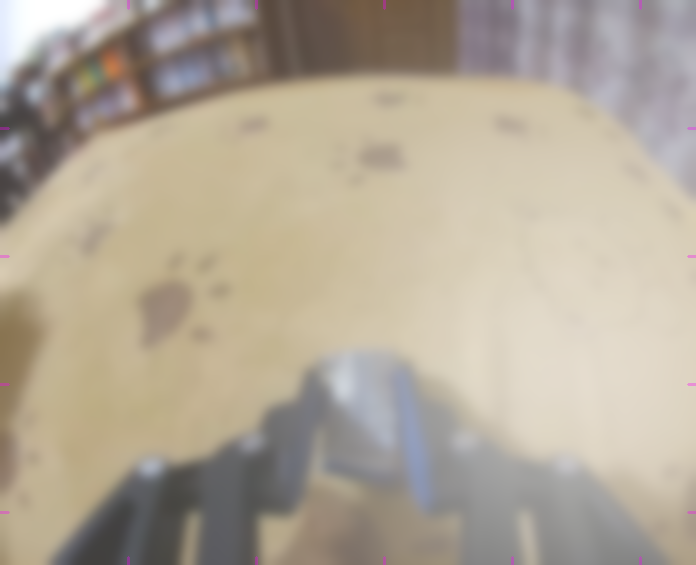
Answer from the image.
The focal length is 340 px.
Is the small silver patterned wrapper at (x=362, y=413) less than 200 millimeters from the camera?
Yes

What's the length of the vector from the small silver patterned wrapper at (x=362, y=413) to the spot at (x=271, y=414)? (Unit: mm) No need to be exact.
30 millimeters

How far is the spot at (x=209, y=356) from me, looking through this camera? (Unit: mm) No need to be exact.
144 millimeters

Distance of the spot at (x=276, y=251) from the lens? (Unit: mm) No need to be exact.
184 millimeters

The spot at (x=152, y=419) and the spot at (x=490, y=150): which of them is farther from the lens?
The spot at (x=490, y=150)

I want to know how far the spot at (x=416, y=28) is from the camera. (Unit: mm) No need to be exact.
1215 millimeters

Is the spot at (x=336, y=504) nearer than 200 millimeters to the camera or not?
Yes

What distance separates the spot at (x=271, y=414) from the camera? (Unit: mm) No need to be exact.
92 millimeters

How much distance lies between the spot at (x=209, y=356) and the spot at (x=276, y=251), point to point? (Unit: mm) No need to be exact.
69 millimeters

